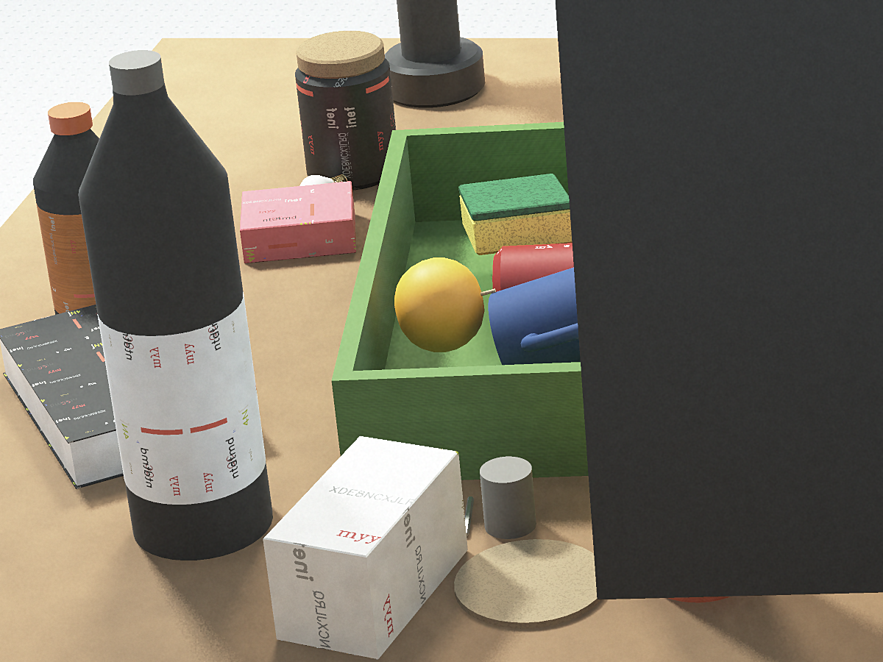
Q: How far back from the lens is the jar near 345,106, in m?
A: From the look of it, the jar near 345,106 is 2.06 m from the camera.
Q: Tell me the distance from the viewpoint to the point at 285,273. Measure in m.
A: The camera is separated from the point at 285,273 by 1.97 m.
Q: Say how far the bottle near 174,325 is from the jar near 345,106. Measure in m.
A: distance from the bottle near 174,325 to the jar near 345,106 is roughly 0.55 m
